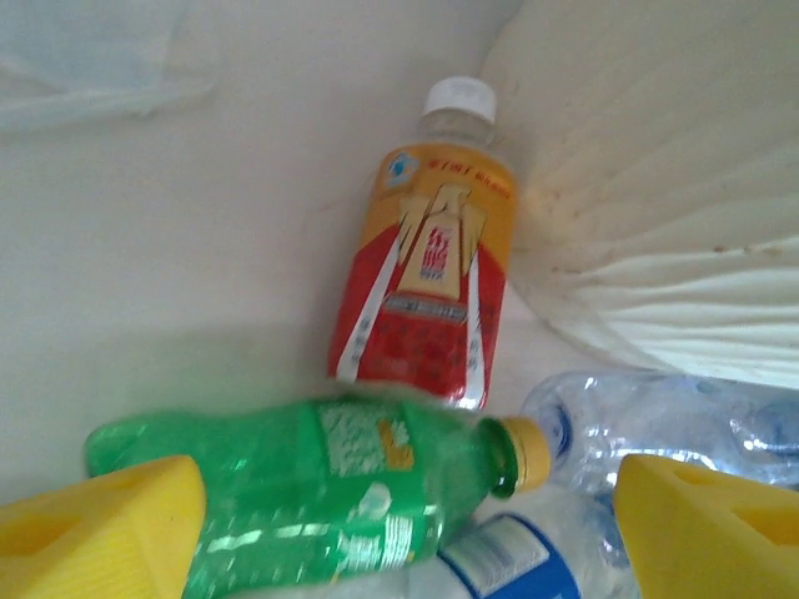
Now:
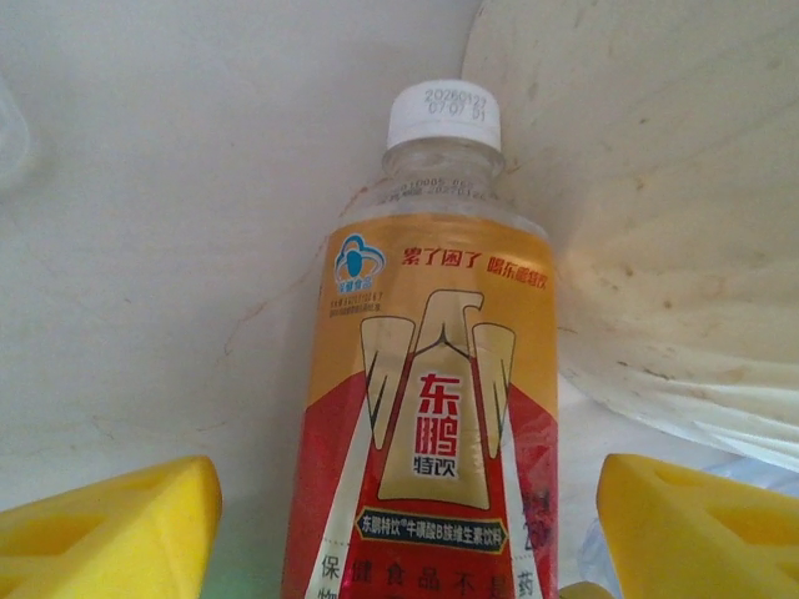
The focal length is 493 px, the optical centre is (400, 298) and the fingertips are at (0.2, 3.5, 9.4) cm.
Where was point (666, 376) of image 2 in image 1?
[577, 271]
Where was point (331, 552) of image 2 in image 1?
[366, 317]
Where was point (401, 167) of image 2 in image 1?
[430, 127]
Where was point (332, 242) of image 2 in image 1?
[386, 159]
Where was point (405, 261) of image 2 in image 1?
[429, 166]
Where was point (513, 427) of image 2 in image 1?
[479, 265]
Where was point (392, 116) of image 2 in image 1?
[429, 96]
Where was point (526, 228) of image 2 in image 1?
[501, 162]
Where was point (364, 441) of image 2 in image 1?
[392, 260]
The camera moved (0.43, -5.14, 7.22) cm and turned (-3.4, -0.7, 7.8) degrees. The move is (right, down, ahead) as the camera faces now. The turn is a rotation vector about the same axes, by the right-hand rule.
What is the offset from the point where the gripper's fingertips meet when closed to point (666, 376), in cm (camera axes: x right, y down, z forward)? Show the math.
Match in image 1: (577, 271)
Lens distortion: small
With the camera's turn undone = (577, 271) rotated by (3.4, 0.7, -7.8) degrees = (578, 217)
Shift in y = 217 - 376 = -159 px
Pixels from centre = 217 - 298 = -81 px
Depth = (focal length × move down - pixels from centre × move ahead) / shift = (493 × (-5.14) - (-81) × 7.22) / (-159) = (-2534.02 - (-584.82)) / (-159) = -1949.2 / (-159) = 12.3 cm
Right of the camera = (x - centre x) × depth / focal length = (666 - 400) × 12.3 / 493 = 6.6 cm
Down from the camera = (y - centre y) × depth / focal length = (376 - 298) × 12.3 / 493 = 1.9 cm
From the fingertips = (right, down, depth) - fingertips = (6.6, 1.9, 12.3) - (0.2, 3.5, 9.4) = (6.4, -1.6, 2.9) cm
Between the fingers? no
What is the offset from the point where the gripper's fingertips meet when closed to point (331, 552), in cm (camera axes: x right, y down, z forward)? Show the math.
Match in image 1: (366, 317)
Lens distortion: small
With the camera's turn undone = (366, 317) rotated by (3.4, 0.7, -7.8) degrees = (373, 292)
Shift in y = 292 - 552 = -260 px
Pixels from centre = 292 - 298 = -6 px
Depth = (focal length × move down - pixels from centre × move ahead) / shift = (493 × (-5.14) - (-6) × 7.22) / (-260) = (-2534.02 - (-43.32)) / (-260) = -2490.7 / (-260) = 9.6 cm
Right of the camera = (x - centre x) × depth / focal length = (331 - 400) × 9.6 / 493 = -1.3 cm
Down from the camera = (y - centre y) × depth / focal length = (552 - 298) × 9.6 / 493 = 4.9 cm
From the fingertips = (right, down, depth) - fingertips = (-1.3, 4.9, 9.6) - (0.2, 3.5, 9.4) = (-1.5, 1.4, 0.2) cm
Between the fingers? maybe
